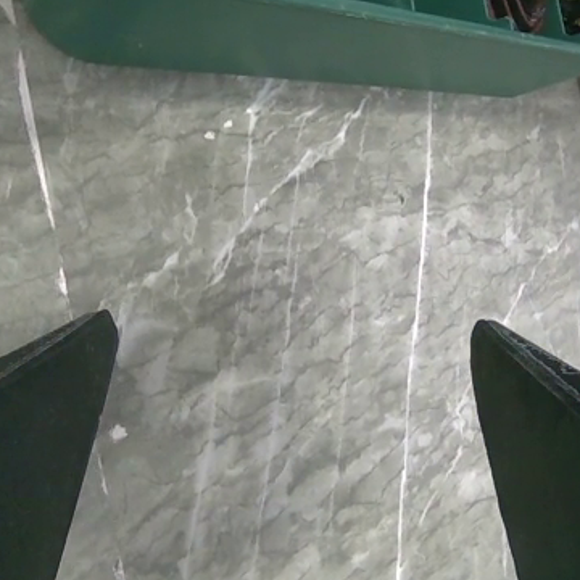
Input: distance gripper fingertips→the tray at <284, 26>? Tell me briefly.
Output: Estimated at 11.2 cm.
